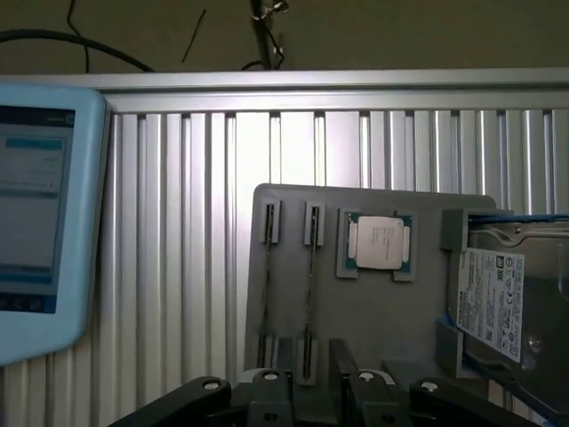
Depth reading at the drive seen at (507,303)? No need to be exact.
about 0.21 m
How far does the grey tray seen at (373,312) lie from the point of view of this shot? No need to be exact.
about 0.30 m
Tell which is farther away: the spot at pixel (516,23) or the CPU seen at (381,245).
the spot at pixel (516,23)
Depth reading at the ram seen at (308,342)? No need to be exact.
about 0.28 m
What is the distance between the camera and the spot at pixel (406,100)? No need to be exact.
about 0.31 m
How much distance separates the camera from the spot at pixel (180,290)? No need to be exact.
about 0.31 m
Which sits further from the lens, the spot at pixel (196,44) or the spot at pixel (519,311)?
the spot at pixel (196,44)
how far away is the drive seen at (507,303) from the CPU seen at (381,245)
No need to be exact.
about 0.10 m
